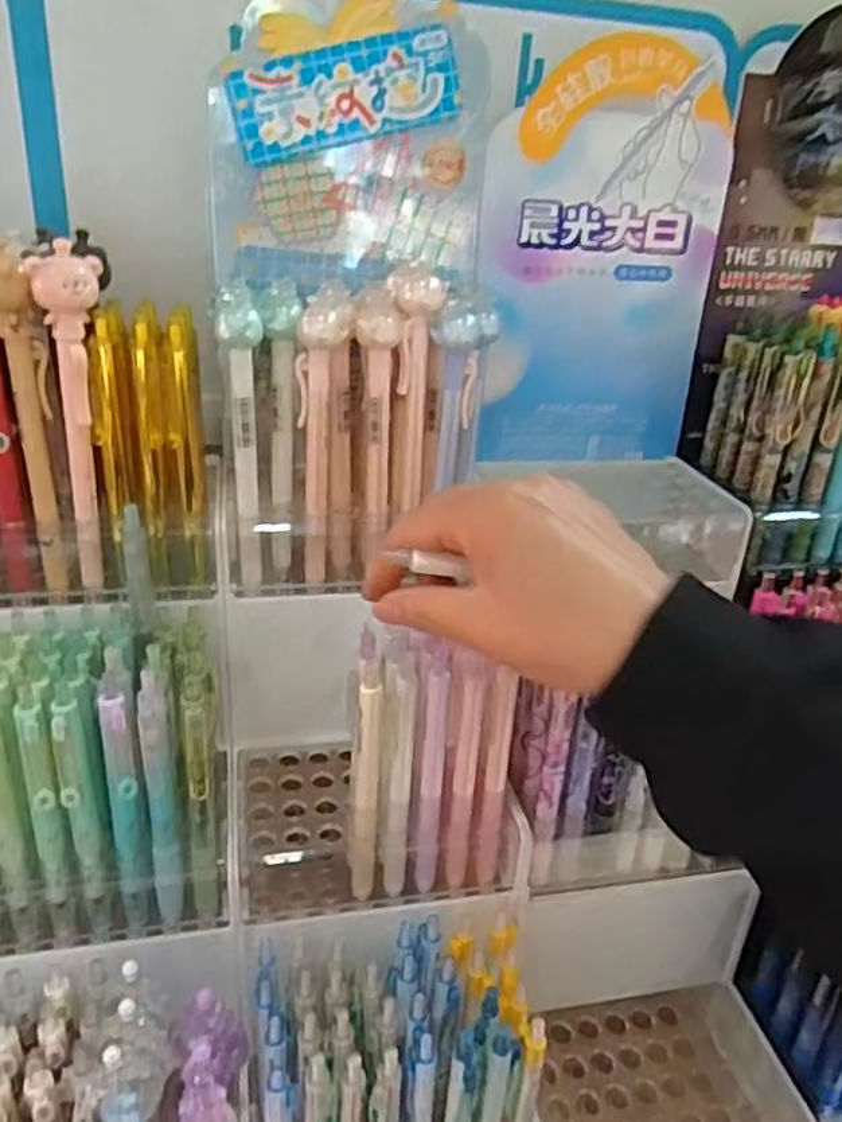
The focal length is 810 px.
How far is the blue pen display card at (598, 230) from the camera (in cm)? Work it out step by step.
Edges: (598, 2), (606, 459)
Actual size across the view ≈ 25.5 cm
Apparent size = √((606 − 598)² + (459 − 2)²) = 457 px
Distance from the camera = focal length × actual size ÷ apparent size = 810 × 25.5 ÷ 457 = 45.2 cm
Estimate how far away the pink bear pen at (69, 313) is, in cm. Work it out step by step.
Edges: (38, 246), (102, 586)
Actual size across the view ≈ 15.2 cm
Apparent size = √((102 − 38)² + (586 − 246)²) = 346 px
Distance from the camera = focal length × actual size ÷ apparent size = 810 × 15.2 ÷ 346 = 35.6 cm
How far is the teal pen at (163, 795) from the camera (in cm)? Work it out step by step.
Edges: (148, 664), (175, 927)
Actual size across the view ≈ 11.7 cm
Apparent size = √((175 − 148)² + (927 − 664)²) = 264 px
Distance from the camera = focal length × actual size ÷ apparent size = 810 × 11.7 ÷ 264 = 35.9 cm
